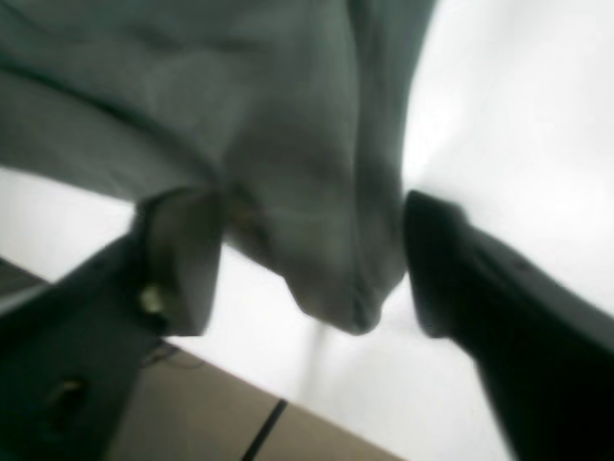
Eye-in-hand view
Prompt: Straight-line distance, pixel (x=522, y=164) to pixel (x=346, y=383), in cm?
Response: I'd say 12.3 cm.

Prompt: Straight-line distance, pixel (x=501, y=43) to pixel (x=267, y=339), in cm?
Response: I'd say 16.3 cm.

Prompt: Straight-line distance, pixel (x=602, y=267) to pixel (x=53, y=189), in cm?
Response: I'd say 27.0 cm.

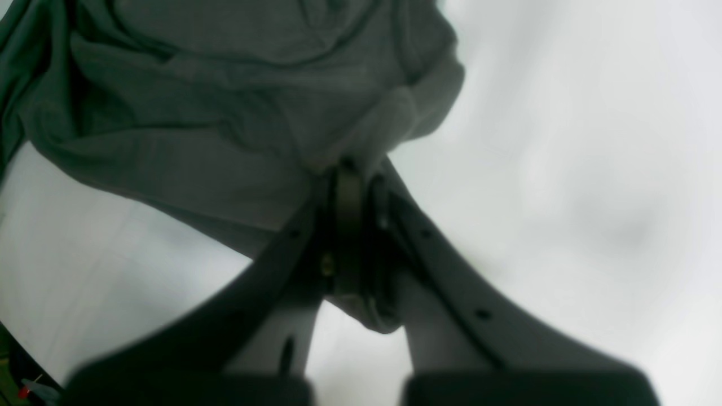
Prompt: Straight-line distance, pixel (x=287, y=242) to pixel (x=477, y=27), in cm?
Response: I'd say 18.1 cm.

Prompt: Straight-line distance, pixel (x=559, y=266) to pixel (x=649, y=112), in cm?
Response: I'd say 9.3 cm.

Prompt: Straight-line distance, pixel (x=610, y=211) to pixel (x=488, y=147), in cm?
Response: I'd say 7.1 cm.

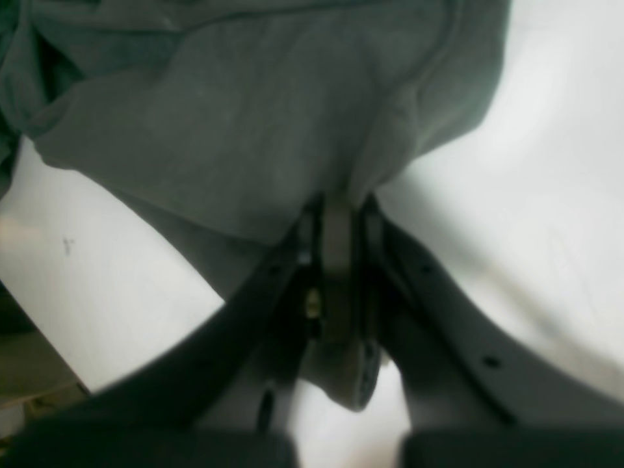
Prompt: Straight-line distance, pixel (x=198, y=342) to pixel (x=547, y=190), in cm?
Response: I'd say 10.4 cm.

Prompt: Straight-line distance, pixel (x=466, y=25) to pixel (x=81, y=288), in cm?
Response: I'd say 31.7 cm.

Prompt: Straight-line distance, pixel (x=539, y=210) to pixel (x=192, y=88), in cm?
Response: I'd say 16.9 cm.

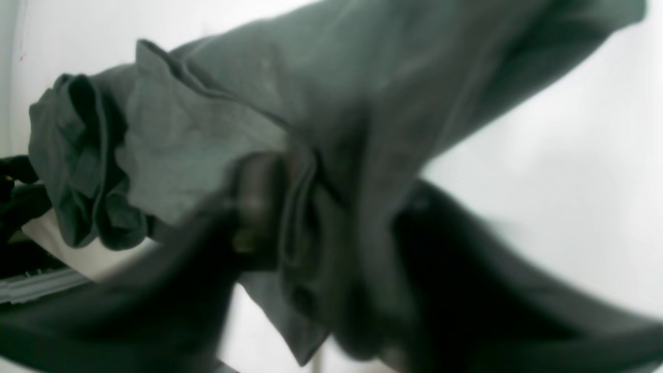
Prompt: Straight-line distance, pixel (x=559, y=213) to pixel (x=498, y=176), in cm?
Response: I'd say 2.2 cm.

